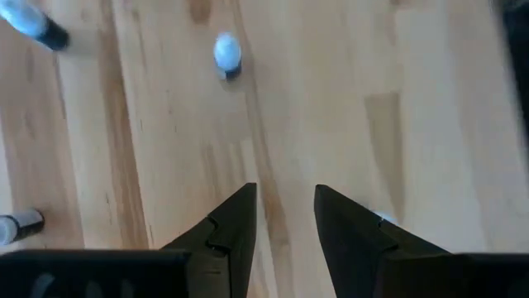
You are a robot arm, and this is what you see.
Q: Which way in the image should the small white-capped bottle at x=226, y=50 be dragged so it ends up nearer the tiny bottle at x=22, y=223, right or left?
A: left
Q: Is a rightward move in the image the correct choice for getting from the tiny bottle at x=22, y=223 to the small white-capped bottle at x=226, y=50?
A: yes
